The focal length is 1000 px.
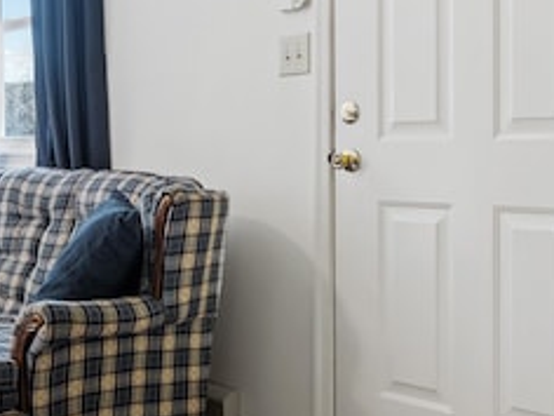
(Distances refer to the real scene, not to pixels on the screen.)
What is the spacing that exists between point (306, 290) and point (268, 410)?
0.42 m

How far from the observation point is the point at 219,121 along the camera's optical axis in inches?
128

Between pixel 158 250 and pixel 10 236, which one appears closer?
pixel 158 250

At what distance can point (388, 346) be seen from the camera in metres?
2.84

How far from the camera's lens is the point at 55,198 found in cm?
329

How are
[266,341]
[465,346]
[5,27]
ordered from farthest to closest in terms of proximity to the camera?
1. [5,27]
2. [266,341]
3. [465,346]

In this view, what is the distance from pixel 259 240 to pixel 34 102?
146cm

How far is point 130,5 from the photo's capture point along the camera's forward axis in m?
3.55

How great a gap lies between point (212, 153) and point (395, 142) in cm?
73

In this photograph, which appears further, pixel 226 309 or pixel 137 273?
pixel 226 309

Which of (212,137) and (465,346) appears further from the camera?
(212,137)

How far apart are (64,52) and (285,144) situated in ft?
3.55

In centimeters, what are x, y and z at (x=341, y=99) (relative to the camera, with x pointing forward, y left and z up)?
(290, -18, 31)

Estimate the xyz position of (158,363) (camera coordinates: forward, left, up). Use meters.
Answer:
(2.72, 0.33, -0.42)

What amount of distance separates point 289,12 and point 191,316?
0.95 meters

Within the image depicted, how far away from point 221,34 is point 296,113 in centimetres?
43

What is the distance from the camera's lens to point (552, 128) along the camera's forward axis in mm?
2477

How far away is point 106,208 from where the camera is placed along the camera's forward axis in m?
2.85

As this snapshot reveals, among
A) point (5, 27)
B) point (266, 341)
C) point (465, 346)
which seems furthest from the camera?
point (5, 27)

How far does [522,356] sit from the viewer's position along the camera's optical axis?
2.55 meters

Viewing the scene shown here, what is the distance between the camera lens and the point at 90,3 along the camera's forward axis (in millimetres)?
3593

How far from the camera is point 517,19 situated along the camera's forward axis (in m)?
2.53

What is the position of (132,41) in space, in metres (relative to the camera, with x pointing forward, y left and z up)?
(3.55, 0.52, 0.60)
